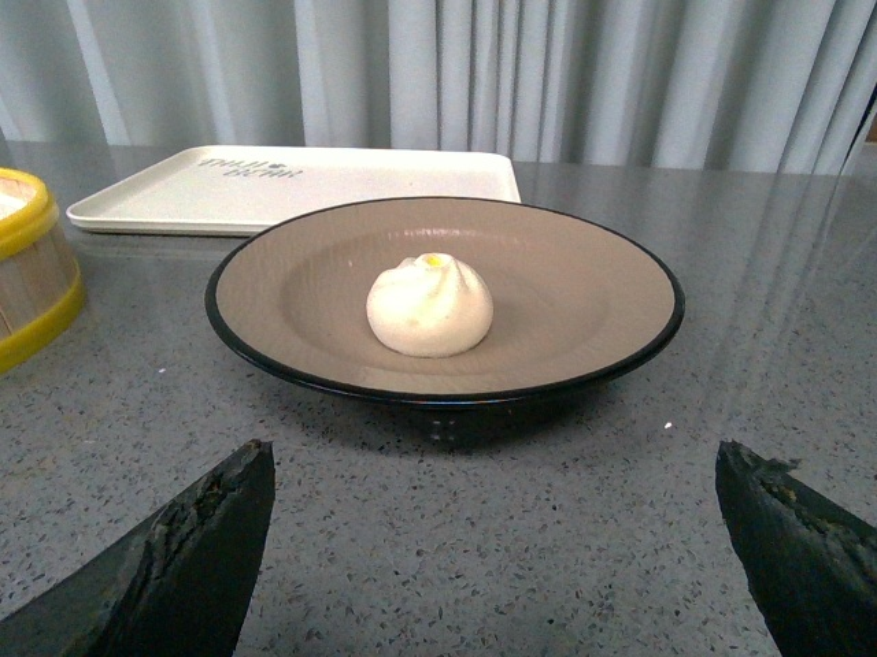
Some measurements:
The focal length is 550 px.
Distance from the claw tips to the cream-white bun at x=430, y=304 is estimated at 136 millimeters.
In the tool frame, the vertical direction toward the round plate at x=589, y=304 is down.
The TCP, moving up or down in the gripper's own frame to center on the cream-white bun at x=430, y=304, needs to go 35 millimeters down.
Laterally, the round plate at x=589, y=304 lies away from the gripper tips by 68 millimeters right.
